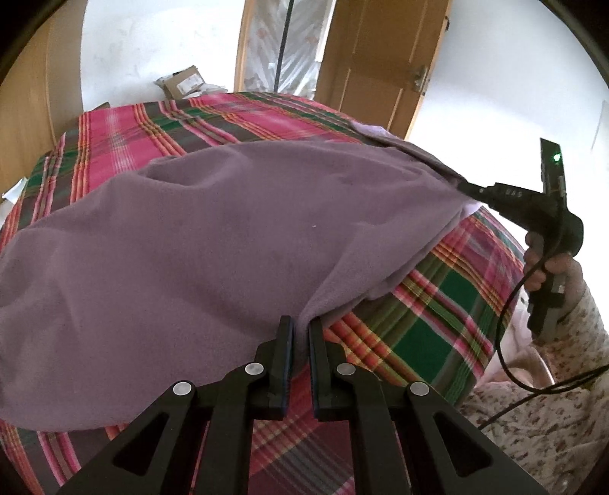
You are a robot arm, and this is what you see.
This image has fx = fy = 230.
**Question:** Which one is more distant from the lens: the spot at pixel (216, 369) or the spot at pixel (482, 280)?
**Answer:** spot at pixel (482, 280)

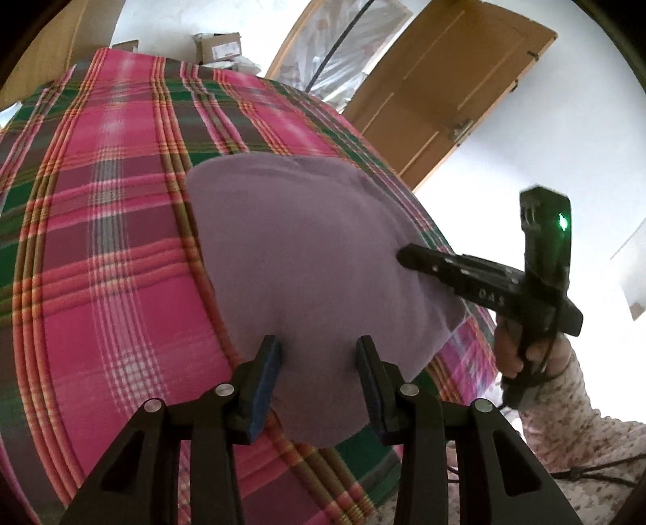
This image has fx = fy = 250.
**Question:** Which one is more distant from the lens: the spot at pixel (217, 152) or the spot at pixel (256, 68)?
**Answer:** spot at pixel (256, 68)

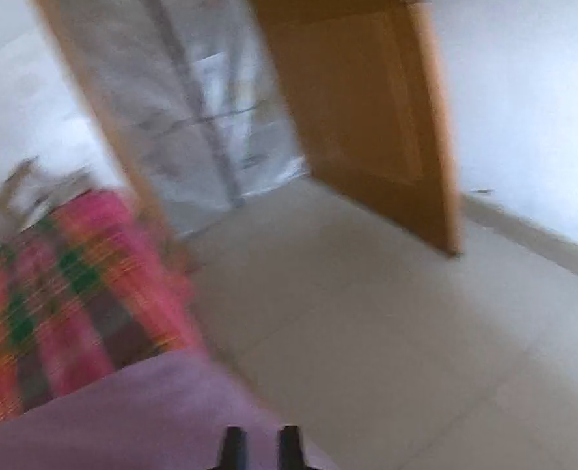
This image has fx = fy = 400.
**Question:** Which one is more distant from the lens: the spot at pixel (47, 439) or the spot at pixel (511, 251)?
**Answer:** spot at pixel (511, 251)

